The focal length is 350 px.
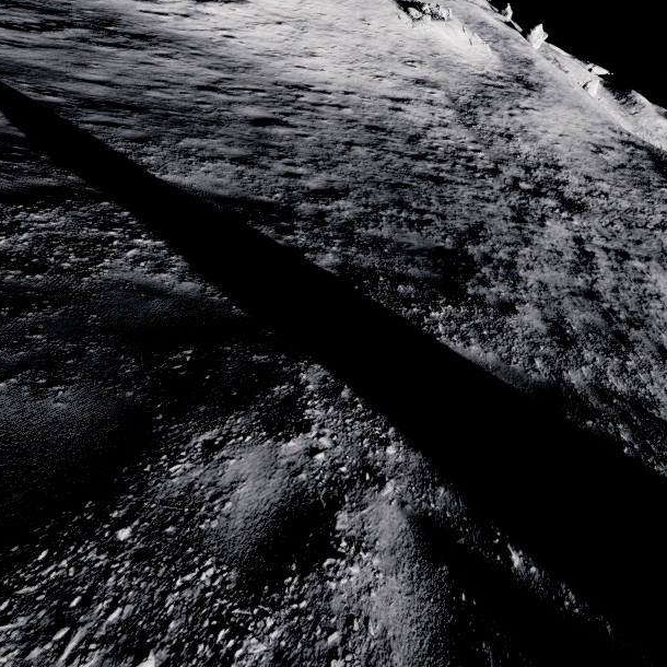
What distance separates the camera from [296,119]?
12966 millimetres

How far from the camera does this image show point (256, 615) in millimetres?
1576

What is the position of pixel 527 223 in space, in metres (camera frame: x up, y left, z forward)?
(3.72, -6.56, 12.03)

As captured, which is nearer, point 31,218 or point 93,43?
point 31,218

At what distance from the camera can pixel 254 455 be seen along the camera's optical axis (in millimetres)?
2256

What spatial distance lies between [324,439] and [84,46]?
57.0 feet

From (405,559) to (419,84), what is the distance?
28.3 m

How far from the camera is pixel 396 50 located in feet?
87.7

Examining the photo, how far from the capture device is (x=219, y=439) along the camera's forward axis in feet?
7.37

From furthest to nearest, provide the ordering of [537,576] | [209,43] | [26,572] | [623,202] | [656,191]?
[656,191] > [623,202] > [209,43] > [537,576] > [26,572]

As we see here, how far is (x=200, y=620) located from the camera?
4.85ft

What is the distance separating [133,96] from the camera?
10.1 m

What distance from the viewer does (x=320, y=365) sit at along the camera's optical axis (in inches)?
134

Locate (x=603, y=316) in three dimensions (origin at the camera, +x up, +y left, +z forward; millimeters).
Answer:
(376, -6060, 8014)

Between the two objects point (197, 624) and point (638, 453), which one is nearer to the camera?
point (197, 624)

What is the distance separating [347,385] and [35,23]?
61.8ft

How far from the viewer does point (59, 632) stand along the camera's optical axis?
1.28 meters

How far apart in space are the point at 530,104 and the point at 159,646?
37.9 meters

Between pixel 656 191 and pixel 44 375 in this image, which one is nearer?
pixel 44 375

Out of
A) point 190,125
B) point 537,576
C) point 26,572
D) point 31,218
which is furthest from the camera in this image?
point 190,125

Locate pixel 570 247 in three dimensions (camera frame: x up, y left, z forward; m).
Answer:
(2.79, -7.69, 11.57)

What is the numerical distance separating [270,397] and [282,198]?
18.9ft

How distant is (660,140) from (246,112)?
10131 centimetres
